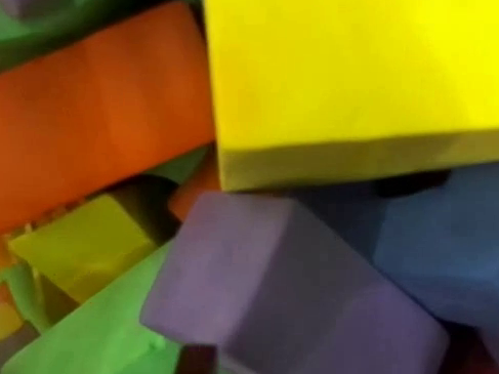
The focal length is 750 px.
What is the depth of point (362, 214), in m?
0.19
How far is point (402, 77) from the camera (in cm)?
13.2
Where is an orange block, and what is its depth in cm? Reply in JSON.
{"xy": [97, 111], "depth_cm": 19.9}
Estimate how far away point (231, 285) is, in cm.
16.8
